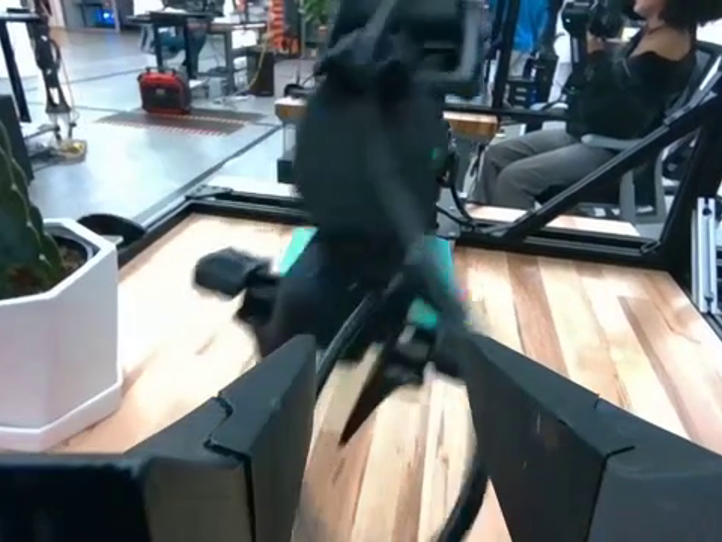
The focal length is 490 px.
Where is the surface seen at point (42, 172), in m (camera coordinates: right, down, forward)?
(-2.232, -0.691, 3.370)

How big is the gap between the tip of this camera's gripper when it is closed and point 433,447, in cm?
31.6

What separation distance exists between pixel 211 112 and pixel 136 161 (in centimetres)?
170.1

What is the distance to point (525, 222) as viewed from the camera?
71.2cm

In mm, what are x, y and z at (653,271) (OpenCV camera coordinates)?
(419, 1, 698)

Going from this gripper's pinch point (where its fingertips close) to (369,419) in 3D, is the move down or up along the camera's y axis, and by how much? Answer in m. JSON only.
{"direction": "down", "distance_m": 0.108}

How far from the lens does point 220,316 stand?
543mm

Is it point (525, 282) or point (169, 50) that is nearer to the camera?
point (525, 282)

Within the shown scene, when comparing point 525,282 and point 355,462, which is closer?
point 355,462

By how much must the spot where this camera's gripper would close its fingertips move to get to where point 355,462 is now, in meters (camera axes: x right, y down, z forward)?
(-0.013, 0.130, 0.268)

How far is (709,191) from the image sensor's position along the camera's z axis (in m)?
0.637

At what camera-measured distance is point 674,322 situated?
580 millimetres

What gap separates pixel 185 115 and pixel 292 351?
547.2 cm

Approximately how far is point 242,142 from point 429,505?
4252mm

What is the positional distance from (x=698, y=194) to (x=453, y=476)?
0.528m

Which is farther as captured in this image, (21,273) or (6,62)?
(6,62)

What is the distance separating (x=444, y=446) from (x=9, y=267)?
0.352 meters

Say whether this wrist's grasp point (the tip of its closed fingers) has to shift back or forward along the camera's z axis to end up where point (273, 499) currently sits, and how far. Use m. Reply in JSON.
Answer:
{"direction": "back", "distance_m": 0.042}

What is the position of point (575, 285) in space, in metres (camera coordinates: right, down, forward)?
(0.286, 0.019, 0.651)

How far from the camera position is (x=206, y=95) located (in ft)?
17.566

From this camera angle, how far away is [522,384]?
0.080m

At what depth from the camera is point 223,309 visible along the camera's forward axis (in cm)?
55.6

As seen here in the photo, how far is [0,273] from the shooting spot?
331mm

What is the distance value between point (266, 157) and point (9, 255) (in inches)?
146.19

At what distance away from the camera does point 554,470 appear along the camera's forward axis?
7.1 cm

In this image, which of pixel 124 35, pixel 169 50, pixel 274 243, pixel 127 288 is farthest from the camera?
pixel 124 35

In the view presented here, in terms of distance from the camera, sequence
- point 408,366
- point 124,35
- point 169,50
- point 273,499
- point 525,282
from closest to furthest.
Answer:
point 273,499 → point 408,366 → point 525,282 → point 169,50 → point 124,35
